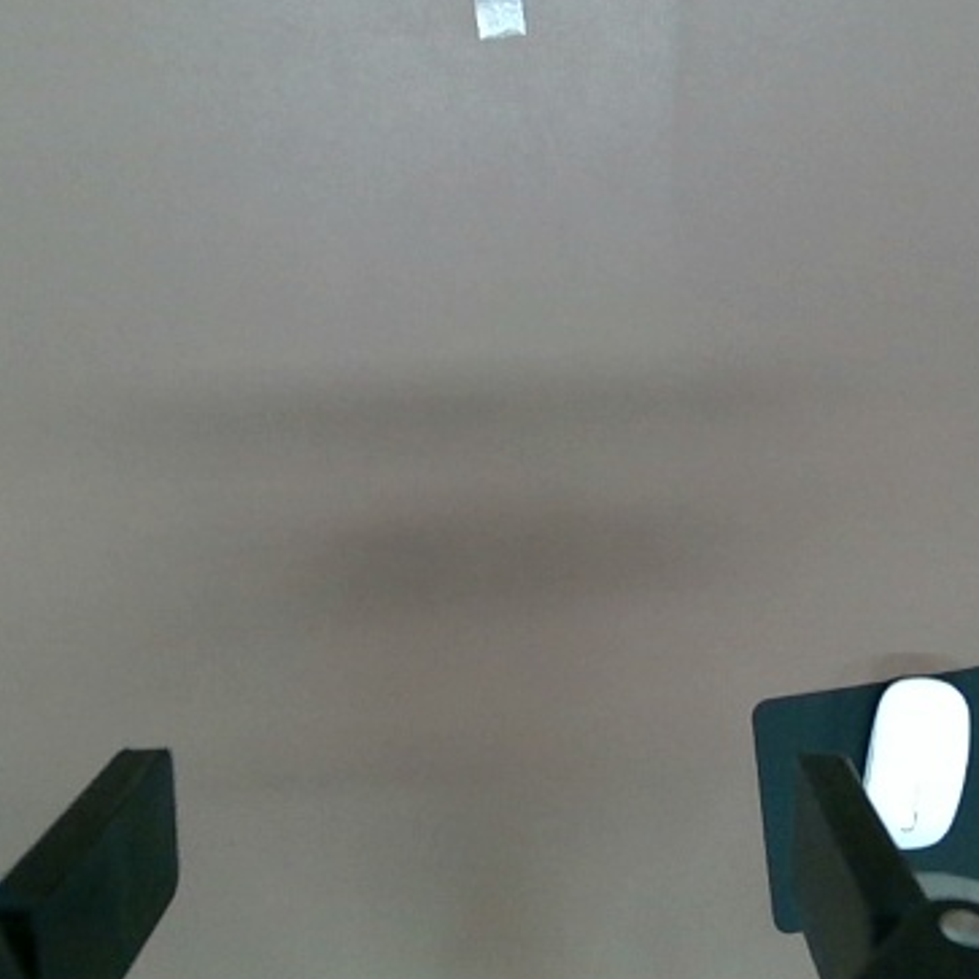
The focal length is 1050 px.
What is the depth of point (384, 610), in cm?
60.1
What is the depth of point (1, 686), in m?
0.599
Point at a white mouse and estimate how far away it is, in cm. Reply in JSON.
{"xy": [923, 732], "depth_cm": 62.2}
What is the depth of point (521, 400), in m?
0.581
